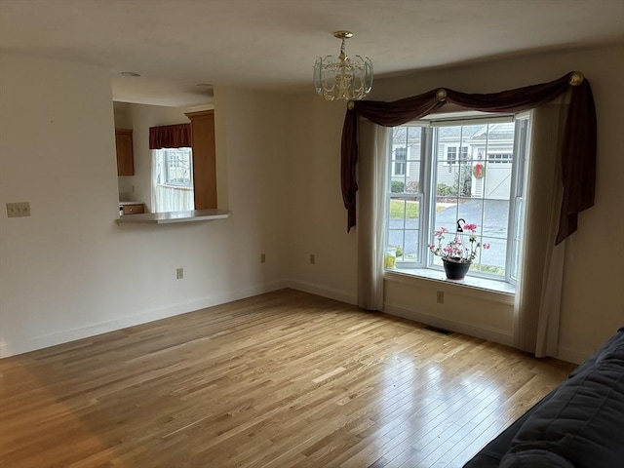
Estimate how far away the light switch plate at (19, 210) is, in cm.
355.3
